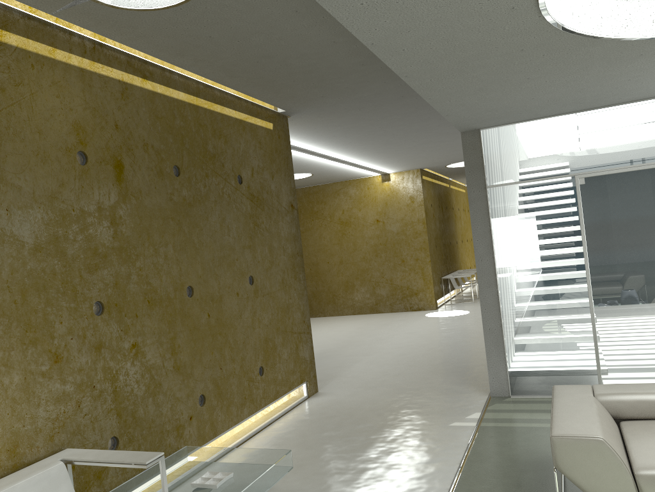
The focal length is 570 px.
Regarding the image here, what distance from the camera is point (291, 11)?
3.86 m

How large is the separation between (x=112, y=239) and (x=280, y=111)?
3.16 m

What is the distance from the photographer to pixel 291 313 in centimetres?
633

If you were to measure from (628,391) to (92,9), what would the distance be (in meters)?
4.08

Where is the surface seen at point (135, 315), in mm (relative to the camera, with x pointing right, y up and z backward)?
(-1372, -497, -4062)

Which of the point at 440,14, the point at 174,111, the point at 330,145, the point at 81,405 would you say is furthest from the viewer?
the point at 330,145

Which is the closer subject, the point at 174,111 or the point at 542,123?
the point at 174,111

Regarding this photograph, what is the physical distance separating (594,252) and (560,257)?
301mm

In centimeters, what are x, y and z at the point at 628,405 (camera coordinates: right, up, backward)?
(184, -98, -347)

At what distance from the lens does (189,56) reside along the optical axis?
4.47 meters

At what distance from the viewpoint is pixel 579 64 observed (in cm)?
377

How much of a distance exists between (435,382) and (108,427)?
393 cm

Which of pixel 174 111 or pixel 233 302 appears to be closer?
pixel 174 111

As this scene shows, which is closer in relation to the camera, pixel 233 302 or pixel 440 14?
pixel 440 14

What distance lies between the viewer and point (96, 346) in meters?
3.69

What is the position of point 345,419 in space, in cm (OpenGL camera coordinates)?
(17, -169, -553)

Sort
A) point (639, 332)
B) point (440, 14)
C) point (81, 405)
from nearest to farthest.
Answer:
point (440, 14)
point (81, 405)
point (639, 332)

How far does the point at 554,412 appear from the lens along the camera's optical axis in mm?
3315

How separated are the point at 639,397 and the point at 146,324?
3.32m

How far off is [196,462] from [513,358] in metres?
3.28

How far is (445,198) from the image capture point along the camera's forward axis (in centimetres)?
1575

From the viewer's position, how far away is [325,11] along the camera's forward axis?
391 centimetres

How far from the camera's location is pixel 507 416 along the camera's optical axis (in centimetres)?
509
